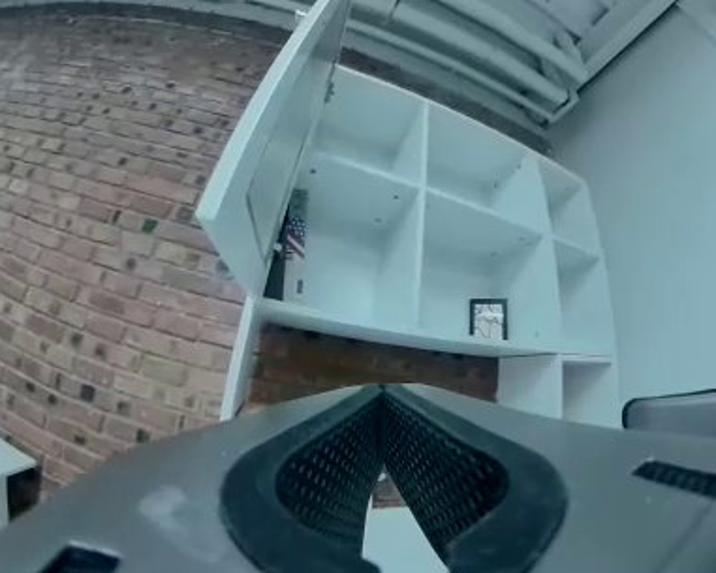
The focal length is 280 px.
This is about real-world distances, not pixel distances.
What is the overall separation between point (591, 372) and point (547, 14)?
1742 mm

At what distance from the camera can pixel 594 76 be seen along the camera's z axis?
102.7 cm

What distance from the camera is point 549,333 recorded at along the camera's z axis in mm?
632

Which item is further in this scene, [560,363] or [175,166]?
[175,166]

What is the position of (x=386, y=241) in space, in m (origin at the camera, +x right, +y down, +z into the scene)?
(0.076, -0.121, 0.754)

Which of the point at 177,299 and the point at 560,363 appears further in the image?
the point at 177,299

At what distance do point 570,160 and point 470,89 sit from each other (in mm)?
691

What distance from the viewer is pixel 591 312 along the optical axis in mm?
755

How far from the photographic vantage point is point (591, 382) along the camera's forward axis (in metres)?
0.71

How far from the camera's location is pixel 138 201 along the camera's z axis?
2.205 ft

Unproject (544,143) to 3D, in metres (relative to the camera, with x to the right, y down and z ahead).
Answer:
(1.131, -0.843, 1.379)

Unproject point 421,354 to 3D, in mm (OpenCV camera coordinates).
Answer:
(184, 200, 817)

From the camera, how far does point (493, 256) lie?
0.85 m

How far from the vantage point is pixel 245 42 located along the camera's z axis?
0.91 m

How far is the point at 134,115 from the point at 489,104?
167.4 cm

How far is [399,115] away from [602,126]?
48.09 inches

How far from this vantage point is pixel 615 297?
0.95 metres

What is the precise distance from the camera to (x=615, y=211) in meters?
0.97

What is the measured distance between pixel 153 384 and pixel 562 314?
121.5 cm

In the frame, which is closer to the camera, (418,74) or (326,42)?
(326,42)

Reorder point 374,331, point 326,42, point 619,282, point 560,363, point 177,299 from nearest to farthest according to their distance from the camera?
point 326,42, point 374,331, point 560,363, point 177,299, point 619,282

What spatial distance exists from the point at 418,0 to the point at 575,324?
1.46 m

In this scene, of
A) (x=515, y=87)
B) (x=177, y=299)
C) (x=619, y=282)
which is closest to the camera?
(x=177, y=299)
